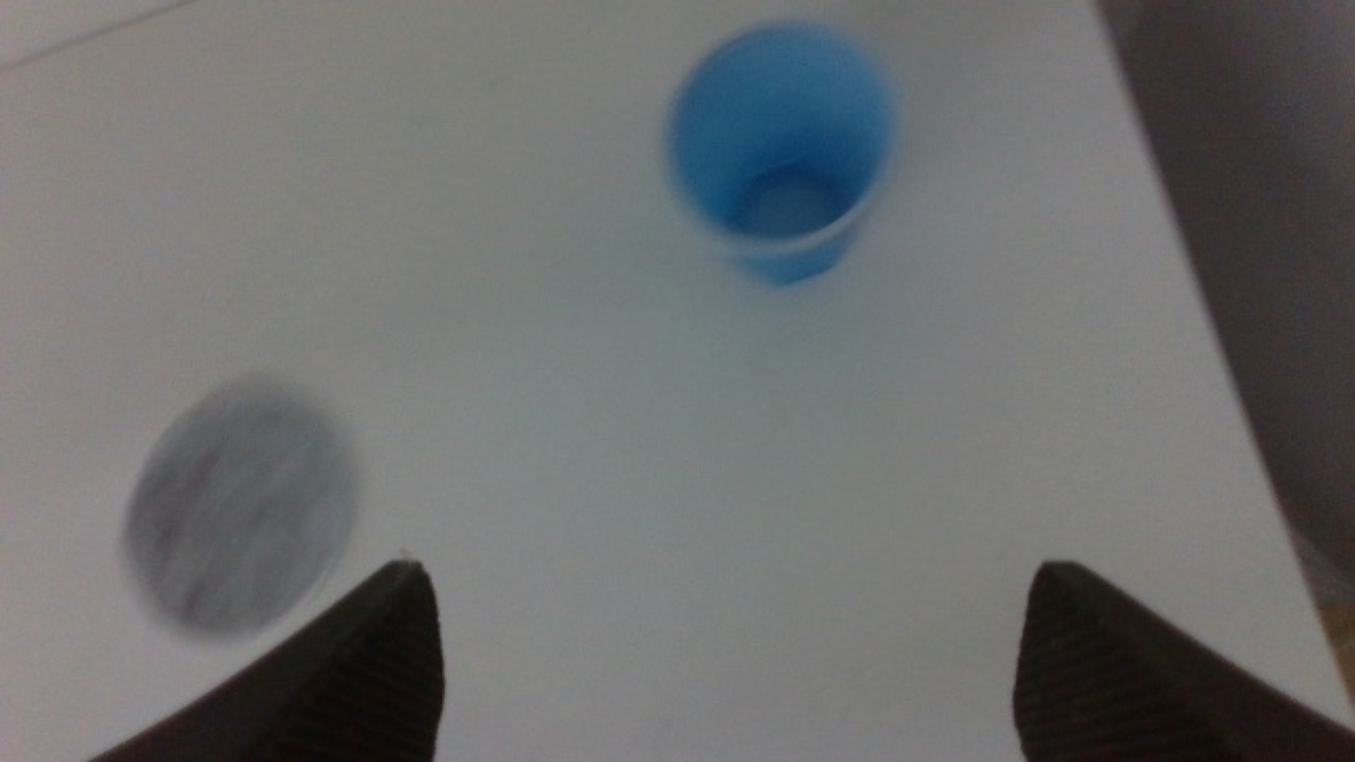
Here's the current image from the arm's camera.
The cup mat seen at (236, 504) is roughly 99 millimetres across.
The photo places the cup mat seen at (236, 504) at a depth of 376 millimetres.
